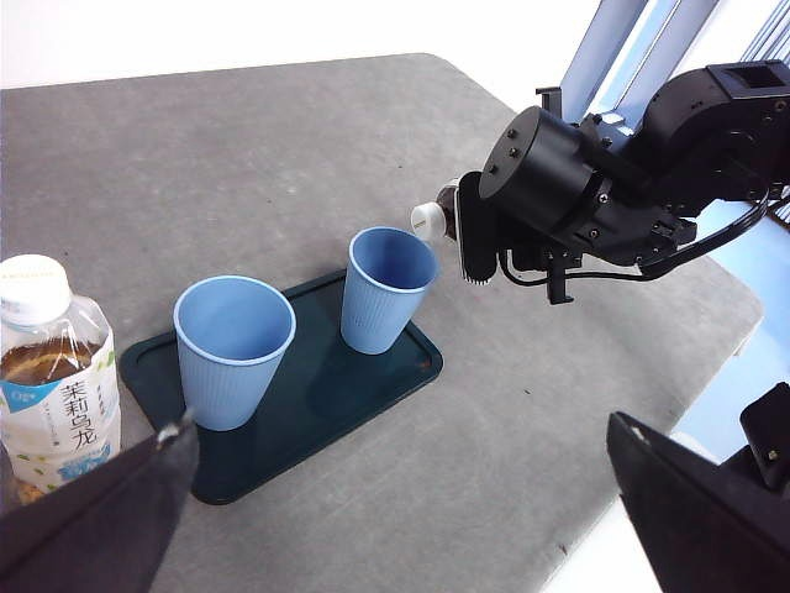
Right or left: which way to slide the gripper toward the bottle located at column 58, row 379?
The answer is left.

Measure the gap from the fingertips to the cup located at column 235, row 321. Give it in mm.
Around 351 millimeters, I'd say.

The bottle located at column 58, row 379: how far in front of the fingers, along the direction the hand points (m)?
About 0.14 meters.

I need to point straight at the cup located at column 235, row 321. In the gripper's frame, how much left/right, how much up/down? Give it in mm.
Aligning the claw with the cup located at column 235, row 321 in gripper coordinates takes 136 millimeters to the left and 104 millimeters down.

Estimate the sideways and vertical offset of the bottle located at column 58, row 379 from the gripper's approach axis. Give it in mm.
Go 170 millimeters to the left and 63 millimeters down.

